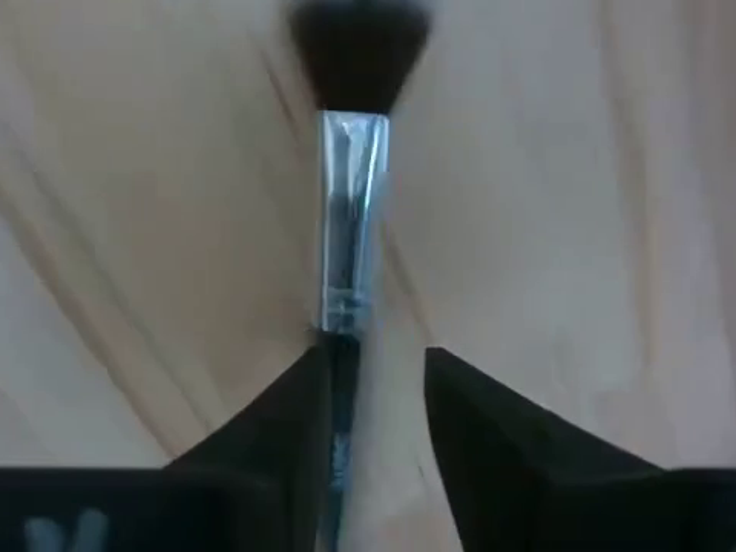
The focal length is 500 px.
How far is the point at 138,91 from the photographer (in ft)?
0.307

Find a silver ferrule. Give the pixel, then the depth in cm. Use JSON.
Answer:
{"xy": [351, 184], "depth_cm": 10.5}

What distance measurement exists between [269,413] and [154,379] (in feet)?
0.177

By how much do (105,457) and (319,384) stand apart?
6.9 centimetres

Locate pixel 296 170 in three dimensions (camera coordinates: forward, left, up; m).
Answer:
(0.103, 0.015, 0.022)

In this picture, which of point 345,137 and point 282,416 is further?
point 345,137

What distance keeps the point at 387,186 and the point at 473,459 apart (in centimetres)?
5.8

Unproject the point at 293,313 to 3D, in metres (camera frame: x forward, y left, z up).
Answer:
(0.115, 0.018, -0.009)

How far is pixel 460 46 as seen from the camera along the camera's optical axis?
105mm

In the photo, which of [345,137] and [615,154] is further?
[615,154]

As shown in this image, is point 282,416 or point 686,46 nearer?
point 282,416

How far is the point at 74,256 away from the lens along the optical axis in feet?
0.329

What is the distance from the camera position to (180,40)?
0.304 feet

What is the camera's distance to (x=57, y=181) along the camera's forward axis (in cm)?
9.5

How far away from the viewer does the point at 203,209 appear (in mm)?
104

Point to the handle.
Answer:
(338, 384)

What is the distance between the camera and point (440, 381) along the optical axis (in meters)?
0.093

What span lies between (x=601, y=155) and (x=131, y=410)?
0.417 ft

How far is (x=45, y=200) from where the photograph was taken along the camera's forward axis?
96mm
